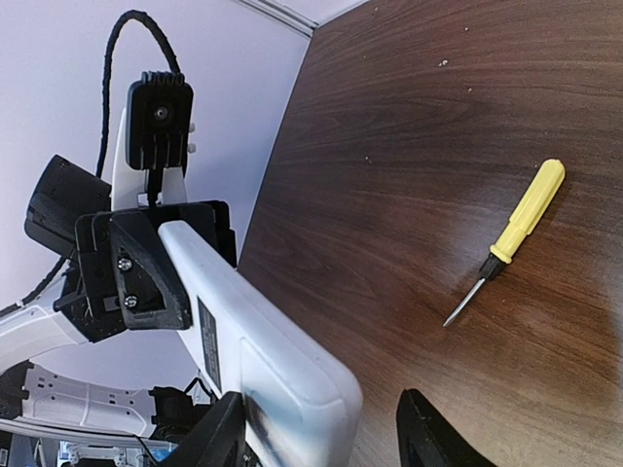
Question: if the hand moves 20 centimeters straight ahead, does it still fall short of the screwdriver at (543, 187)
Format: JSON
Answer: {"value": false}

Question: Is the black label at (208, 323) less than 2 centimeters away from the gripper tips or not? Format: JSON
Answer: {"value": false}

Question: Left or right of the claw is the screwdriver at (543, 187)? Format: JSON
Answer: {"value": "right"}

